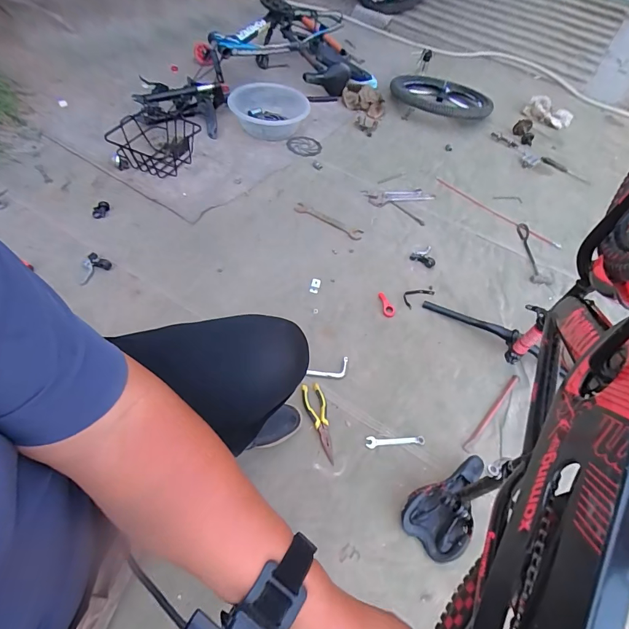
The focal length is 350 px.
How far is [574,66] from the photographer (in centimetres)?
180.5

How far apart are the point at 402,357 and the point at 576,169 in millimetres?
1248

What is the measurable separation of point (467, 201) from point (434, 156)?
0.975 feet

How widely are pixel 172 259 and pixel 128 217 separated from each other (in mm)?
254

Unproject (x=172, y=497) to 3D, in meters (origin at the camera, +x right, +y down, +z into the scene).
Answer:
(-0.103, 0.133, 0.258)

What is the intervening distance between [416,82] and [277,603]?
2.14 metres

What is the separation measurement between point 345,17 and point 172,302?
75.19 inches

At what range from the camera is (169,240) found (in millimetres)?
1132

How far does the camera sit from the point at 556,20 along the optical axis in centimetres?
182.5

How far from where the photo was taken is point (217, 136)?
5.035 ft

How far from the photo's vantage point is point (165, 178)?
1.33 m

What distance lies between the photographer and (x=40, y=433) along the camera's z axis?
0.23m

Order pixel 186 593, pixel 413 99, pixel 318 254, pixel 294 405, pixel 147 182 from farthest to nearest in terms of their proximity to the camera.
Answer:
pixel 413 99 > pixel 147 182 > pixel 318 254 > pixel 294 405 > pixel 186 593

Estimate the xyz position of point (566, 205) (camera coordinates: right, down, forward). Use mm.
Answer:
(963, -417, 1358)

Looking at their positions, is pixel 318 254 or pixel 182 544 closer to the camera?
pixel 182 544

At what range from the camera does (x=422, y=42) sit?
2.14m

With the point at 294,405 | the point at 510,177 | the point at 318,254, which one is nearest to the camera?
the point at 294,405

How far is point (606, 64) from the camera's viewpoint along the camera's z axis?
1.79 meters

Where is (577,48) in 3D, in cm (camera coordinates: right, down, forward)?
(133.1, -135.0, 179.8)

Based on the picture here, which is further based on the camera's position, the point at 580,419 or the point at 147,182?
the point at 147,182

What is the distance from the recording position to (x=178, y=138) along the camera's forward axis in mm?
1432

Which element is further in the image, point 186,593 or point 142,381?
point 186,593

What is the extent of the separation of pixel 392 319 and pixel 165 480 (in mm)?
853
